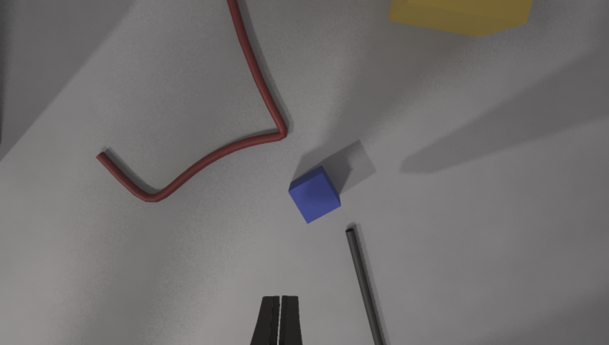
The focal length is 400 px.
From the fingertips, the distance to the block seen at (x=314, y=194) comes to 57 mm.
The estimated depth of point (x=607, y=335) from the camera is 239 mm.
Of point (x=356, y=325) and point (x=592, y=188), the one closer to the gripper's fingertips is point (x=356, y=325).
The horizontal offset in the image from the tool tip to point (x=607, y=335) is 190 mm to the right.
